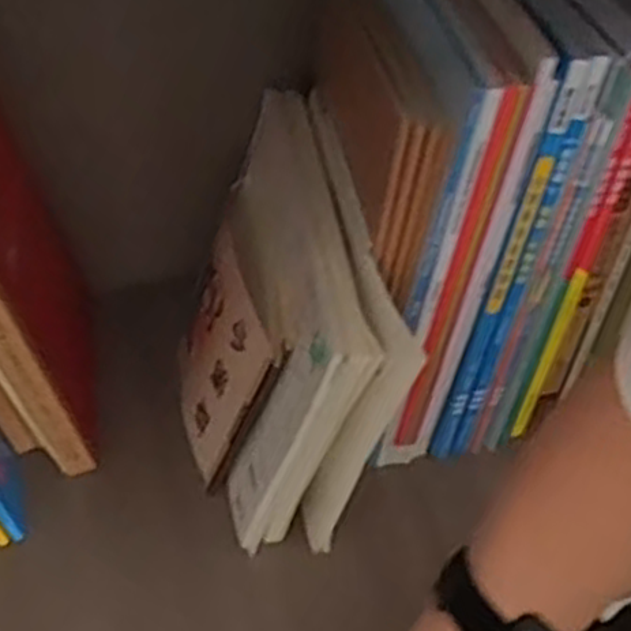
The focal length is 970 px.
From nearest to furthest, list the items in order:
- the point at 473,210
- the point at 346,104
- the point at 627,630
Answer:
the point at 627,630, the point at 473,210, the point at 346,104

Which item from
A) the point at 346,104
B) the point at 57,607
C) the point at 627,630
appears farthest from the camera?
the point at 346,104

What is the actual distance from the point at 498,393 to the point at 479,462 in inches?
2.25

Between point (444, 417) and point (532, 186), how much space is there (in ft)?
0.59

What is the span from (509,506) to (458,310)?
141mm

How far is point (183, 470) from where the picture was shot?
634mm

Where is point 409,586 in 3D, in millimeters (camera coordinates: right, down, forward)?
(57, 165, 588)

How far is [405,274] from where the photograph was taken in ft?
1.73

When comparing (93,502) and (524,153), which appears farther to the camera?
(93,502)

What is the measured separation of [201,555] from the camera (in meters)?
0.59

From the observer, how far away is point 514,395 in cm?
61.0

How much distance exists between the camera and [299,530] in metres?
0.59

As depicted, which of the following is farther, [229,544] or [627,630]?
[229,544]

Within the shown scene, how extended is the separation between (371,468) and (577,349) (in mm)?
156

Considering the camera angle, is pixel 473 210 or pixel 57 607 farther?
pixel 57 607

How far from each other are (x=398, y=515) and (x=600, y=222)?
22.0cm

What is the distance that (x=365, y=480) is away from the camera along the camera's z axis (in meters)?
0.62

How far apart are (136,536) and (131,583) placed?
3.4 cm

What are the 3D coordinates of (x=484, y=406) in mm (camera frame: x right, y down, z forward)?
(106, 57, 608)

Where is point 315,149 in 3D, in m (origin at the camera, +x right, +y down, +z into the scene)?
(0.000, -0.101, 0.593)

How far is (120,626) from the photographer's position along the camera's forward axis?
1.834ft

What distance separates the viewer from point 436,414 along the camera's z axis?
60.6cm

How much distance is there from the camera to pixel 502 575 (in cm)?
59.6
